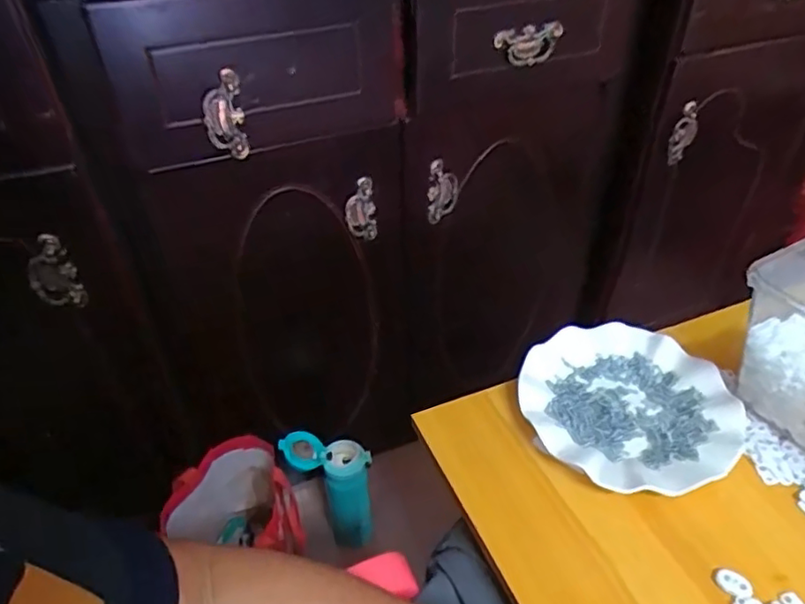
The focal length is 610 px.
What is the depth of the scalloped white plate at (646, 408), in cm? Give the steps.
Endpoints: (519, 408), (746, 410)
True size ≈ 20.2 cm
Apparent size = √((746 - 519)² + (410 - 408)²) = 227 px
Distance from the camera = focal length × true size / apparent size = 610 × 20.2 / 227 = 54.3 cm
